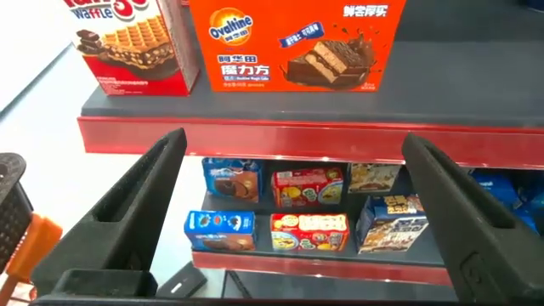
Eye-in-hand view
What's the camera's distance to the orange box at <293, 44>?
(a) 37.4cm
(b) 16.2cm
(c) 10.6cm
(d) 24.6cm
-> (d) 24.6cm
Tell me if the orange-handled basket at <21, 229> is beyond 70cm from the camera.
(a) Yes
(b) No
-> (b) No
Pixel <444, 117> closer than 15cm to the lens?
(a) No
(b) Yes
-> (a) No
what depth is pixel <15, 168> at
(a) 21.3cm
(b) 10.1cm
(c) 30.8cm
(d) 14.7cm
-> (c) 30.8cm
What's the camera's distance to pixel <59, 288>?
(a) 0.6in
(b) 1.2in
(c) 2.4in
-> (c) 2.4in
